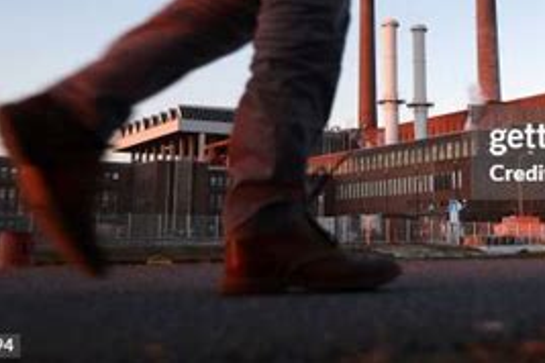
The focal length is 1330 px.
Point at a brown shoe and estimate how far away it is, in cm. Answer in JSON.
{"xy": [56, 174], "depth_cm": 213.6}
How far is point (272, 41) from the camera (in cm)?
216.9
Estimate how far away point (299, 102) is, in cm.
216.9
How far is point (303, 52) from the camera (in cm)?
217.0
